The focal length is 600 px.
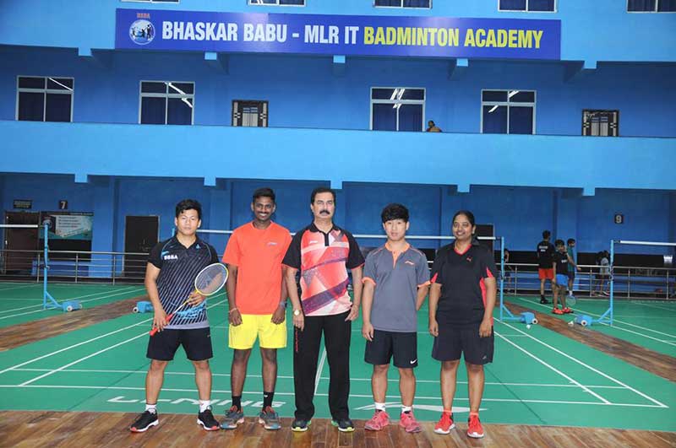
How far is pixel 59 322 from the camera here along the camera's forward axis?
11547 millimetres

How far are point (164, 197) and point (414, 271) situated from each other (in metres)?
17.6

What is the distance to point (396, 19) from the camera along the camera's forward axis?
1908cm

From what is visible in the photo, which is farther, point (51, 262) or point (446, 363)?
point (51, 262)

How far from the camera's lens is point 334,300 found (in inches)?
200

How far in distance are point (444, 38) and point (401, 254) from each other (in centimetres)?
1543

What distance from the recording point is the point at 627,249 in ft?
69.7

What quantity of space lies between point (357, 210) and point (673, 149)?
1027cm

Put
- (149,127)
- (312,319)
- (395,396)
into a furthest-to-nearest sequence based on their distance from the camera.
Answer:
(149,127) > (395,396) > (312,319)

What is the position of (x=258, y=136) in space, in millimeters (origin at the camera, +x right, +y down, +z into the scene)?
(-2486, -2765, 18875)

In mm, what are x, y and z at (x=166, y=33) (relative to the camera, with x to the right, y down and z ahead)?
(-5446, -6048, 19000)

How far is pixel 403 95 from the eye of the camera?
68.5 feet

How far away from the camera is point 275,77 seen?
2062 centimetres

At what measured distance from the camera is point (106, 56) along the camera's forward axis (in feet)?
66.4

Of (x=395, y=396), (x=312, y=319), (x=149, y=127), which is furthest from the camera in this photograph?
(x=149, y=127)

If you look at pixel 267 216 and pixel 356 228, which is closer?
pixel 267 216

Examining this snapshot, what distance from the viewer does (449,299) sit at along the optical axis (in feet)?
17.1

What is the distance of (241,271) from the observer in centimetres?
526

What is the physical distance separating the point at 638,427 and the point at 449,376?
1.94m

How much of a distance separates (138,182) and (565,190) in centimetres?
1486

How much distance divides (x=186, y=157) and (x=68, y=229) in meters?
5.86

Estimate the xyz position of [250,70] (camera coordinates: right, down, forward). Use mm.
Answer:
(-3002, -5279, 20594)
